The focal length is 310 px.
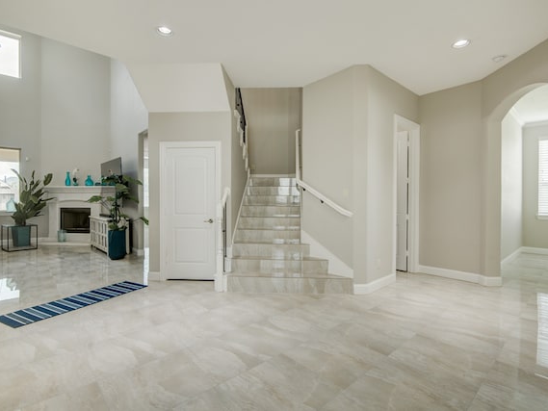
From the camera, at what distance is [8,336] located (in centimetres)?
275

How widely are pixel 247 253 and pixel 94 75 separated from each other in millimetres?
7638

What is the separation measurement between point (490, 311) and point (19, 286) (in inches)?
235

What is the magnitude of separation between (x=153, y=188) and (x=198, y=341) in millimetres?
2732

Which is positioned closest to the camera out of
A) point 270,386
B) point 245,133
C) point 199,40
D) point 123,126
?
point 270,386

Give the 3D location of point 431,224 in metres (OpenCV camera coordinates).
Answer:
(2.53, 0.31, 5.02)

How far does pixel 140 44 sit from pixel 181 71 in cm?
66

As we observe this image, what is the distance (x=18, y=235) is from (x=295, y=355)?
7.89 m

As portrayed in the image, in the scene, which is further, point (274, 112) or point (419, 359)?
point (274, 112)

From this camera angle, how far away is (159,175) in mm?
4633

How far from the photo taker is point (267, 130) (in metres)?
7.63

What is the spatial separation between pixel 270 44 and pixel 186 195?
2394 millimetres

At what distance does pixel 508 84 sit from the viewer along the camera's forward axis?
3973mm

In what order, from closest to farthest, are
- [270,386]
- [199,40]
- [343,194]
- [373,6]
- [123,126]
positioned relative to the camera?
[270,386]
[373,6]
[199,40]
[343,194]
[123,126]

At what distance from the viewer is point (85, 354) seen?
2.42 metres

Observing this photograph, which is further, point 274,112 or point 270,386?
point 274,112

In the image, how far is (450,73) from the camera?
4230 mm

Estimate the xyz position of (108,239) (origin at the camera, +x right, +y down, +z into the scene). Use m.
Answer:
(-3.33, 0.68, 6.26)

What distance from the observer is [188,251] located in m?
4.65

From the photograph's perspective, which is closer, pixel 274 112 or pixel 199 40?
pixel 199 40

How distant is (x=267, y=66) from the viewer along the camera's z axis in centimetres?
403

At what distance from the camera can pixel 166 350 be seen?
2482 mm

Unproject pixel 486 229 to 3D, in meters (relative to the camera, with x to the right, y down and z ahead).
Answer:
(2.98, 0.34, 4.40)
